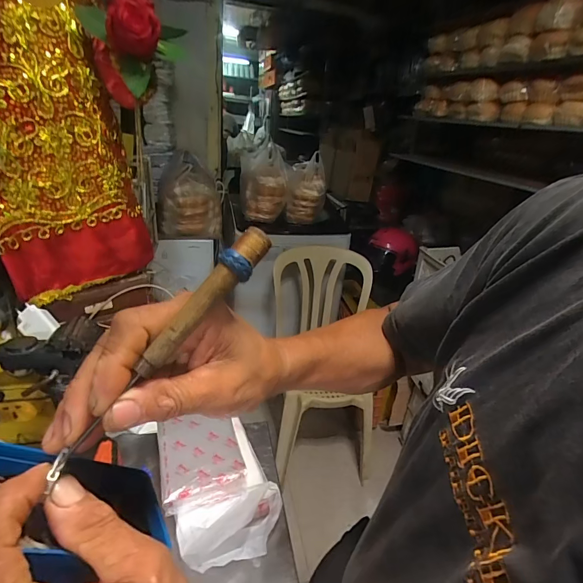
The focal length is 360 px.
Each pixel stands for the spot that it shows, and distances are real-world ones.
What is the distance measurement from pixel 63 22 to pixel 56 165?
0.218 meters

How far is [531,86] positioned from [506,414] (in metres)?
0.968

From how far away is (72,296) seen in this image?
25.88 inches

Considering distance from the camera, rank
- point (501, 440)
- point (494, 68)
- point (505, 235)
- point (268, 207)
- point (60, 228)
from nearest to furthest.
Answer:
1. point (501, 440)
2. point (505, 235)
3. point (60, 228)
4. point (494, 68)
5. point (268, 207)

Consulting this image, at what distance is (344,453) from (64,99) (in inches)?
61.81

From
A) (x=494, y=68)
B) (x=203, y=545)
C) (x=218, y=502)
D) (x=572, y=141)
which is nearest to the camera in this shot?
(x=203, y=545)

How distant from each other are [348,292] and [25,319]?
1.421 metres

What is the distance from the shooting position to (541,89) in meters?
0.834

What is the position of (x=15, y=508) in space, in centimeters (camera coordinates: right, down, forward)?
(-11.2, 8.8, 14.5)

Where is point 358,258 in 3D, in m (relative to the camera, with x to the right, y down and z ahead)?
(0.299, -0.147, 1.582)

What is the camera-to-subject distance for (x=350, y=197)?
189.0 cm

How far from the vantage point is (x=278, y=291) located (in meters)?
1.636

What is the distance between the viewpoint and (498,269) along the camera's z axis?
24.4 cm

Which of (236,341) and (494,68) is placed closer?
(236,341)

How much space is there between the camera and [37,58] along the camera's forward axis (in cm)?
54.0

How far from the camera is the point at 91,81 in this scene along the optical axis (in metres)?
0.595

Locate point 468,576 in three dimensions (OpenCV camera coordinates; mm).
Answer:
(98, 158, 198)

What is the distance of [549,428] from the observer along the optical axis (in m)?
0.180

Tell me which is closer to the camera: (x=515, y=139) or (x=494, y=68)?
(x=494, y=68)

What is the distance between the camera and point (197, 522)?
1.716 ft

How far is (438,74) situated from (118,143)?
1003mm

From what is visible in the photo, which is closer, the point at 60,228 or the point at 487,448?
the point at 487,448

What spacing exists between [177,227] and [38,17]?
41.84 inches
